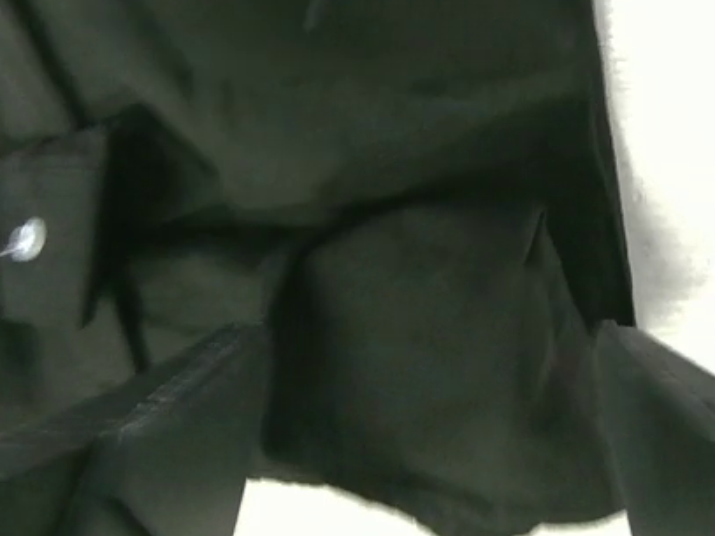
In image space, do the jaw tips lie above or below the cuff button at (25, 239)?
below

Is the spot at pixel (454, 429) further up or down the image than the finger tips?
down

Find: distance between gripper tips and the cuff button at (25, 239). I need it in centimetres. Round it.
16

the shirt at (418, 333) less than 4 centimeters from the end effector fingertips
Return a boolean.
true

